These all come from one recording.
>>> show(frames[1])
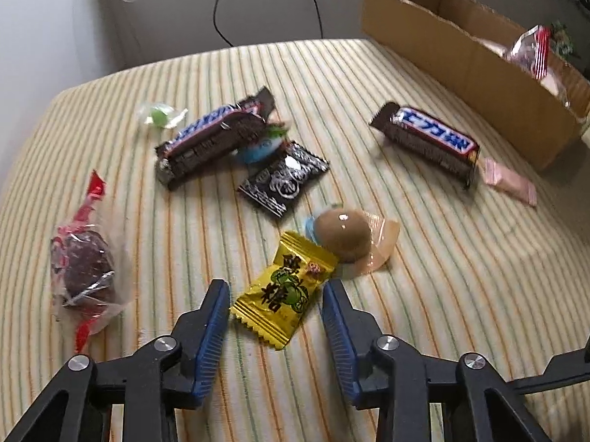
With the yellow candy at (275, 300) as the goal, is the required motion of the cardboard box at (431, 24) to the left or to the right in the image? Left.
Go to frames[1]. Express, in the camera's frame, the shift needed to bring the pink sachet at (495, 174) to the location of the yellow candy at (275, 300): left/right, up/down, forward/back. 0.148 meters left, 0.061 meters down and 0.043 meters back.
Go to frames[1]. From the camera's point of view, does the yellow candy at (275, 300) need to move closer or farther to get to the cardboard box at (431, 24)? Farther.
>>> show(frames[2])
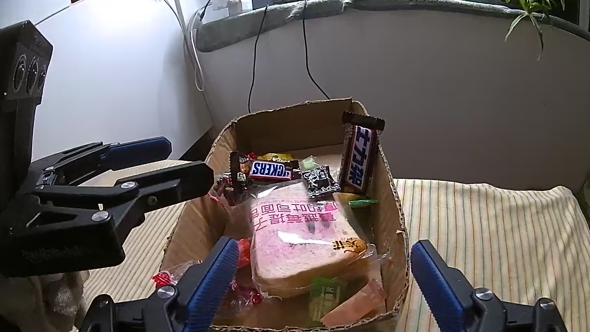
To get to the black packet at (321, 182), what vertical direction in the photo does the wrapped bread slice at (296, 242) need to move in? Up.
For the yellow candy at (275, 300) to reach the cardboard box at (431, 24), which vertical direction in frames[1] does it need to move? Up.
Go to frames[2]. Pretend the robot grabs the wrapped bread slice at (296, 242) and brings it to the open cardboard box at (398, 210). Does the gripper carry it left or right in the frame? Right.
